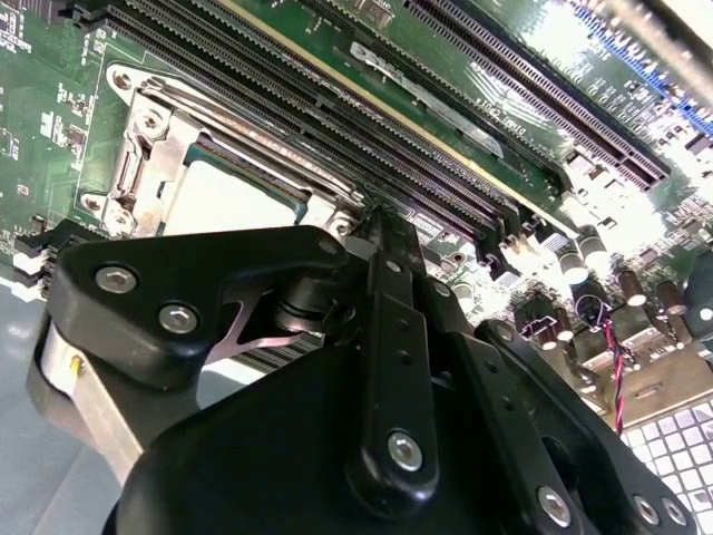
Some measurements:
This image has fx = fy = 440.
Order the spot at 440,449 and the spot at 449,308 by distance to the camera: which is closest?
The spot at 440,449
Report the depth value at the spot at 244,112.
13.4 centimetres
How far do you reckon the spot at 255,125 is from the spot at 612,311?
15.4 centimetres
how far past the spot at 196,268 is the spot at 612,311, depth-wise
9.0 centimetres
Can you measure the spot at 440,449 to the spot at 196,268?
5.7 centimetres
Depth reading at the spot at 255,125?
13.7 centimetres
